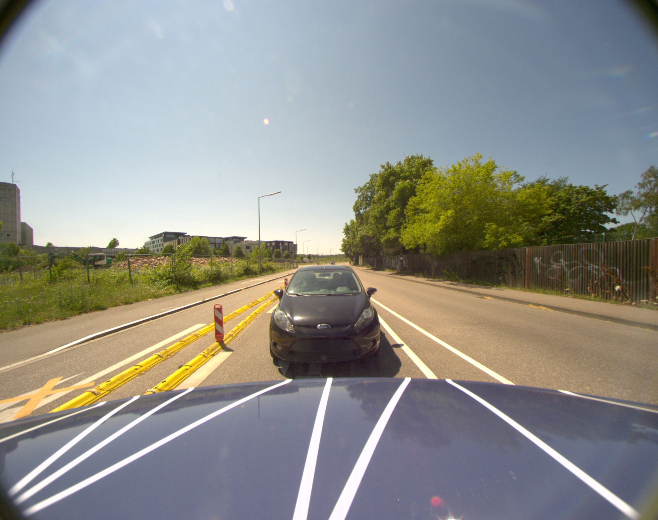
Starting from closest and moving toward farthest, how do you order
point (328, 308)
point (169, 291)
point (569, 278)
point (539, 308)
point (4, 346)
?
point (328, 308) < point (4, 346) < point (539, 308) < point (569, 278) < point (169, 291)

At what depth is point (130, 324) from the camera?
6285 mm

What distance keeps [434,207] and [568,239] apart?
50281 mm

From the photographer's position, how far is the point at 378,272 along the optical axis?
28.3 meters

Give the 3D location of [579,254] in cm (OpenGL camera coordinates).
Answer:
(949, 32, -881)

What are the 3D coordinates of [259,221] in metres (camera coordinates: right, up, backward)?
(-7.43, 4.38, -24.38)

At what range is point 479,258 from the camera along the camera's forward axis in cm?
1399

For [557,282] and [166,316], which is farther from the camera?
[557,282]

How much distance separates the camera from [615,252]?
774 cm

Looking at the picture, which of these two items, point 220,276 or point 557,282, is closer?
point 557,282

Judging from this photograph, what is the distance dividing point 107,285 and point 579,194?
6889 cm

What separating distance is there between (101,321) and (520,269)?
16561 millimetres

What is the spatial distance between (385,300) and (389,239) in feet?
55.7

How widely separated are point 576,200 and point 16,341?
69847 millimetres

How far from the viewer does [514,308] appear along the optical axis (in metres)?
8.26

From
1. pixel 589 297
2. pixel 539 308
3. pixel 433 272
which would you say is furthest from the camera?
pixel 433 272

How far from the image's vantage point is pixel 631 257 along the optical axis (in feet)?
24.1

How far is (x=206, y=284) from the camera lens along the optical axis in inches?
581

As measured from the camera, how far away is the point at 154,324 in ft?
21.5

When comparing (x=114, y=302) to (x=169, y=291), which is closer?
(x=114, y=302)

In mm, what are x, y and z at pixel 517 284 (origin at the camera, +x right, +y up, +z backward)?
(9270, -1075, -11418)

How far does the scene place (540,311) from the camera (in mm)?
7675

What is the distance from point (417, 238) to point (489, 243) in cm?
494
